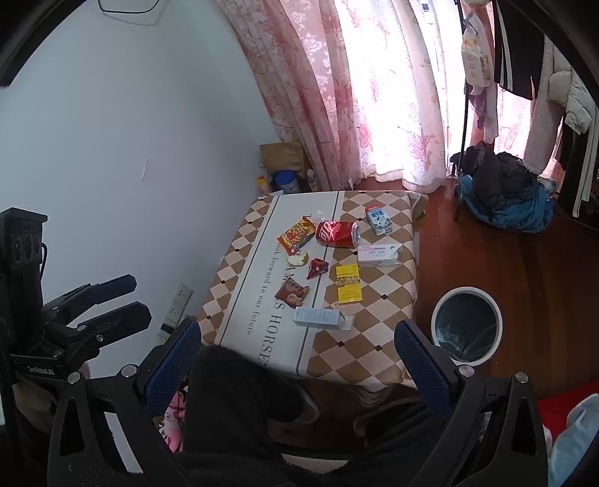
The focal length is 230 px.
Tell me the distance from the viewpoint to pixel (x=105, y=275). Use m. Use a full sentence.
=> Pixel (x=105, y=275) has a depth from the camera of 0.624 m.
Tell me the distance from the viewpoint to pixel (x=152, y=82). Use m. Use a full sentence.
=> Pixel (x=152, y=82) has a depth from the camera of 0.638 m.
Tell me the distance from the viewpoint to pixel (x=195, y=194). Use m. Use a full sentence.
=> Pixel (x=195, y=194) has a depth from the camera of 0.998 m.
